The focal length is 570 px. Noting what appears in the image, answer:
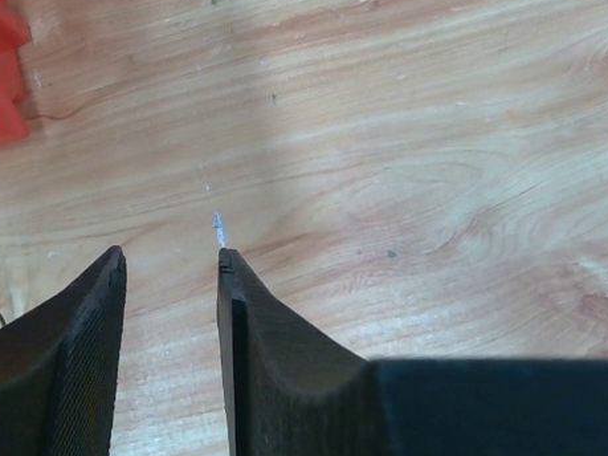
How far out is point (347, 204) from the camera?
0.244m

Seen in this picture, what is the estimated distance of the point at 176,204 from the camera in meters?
0.246

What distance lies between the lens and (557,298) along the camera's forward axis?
24.1 centimetres

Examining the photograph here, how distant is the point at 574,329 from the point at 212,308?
0.459 feet

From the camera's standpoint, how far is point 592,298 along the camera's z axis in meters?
0.241

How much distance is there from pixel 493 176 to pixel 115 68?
16.9 centimetres

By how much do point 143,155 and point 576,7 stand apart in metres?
0.188

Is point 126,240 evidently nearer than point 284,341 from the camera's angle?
No

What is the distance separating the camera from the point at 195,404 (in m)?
0.242

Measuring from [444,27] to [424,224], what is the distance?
0.083 metres

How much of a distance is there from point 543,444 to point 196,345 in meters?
0.220

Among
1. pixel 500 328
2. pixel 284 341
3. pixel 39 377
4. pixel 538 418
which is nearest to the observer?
pixel 538 418

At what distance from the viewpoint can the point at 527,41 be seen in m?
0.246

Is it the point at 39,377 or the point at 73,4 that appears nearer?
the point at 39,377

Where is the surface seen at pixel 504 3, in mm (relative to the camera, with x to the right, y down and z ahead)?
(81, -93, 246)

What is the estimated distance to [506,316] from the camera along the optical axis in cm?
24.2

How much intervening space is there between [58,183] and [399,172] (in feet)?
0.494

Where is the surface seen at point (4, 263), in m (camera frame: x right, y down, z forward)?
(-0.139, 0.017, 0.246)

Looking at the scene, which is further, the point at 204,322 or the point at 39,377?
the point at 204,322

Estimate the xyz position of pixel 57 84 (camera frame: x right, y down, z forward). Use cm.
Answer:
(-11.6, -6.8, 24.9)

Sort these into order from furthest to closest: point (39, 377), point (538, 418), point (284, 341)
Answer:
point (284, 341)
point (39, 377)
point (538, 418)

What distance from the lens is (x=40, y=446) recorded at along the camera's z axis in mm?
60

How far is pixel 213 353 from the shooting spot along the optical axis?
0.243 meters
